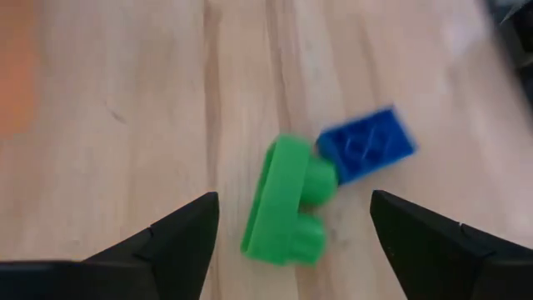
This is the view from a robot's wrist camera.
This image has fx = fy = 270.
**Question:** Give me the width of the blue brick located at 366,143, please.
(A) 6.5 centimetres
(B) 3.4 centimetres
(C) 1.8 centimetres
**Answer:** (B) 3.4 centimetres

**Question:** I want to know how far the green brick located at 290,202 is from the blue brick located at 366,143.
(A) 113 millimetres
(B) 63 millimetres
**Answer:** (B) 63 millimetres

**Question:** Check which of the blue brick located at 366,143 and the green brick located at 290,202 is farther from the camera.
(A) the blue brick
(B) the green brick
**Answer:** (A) the blue brick

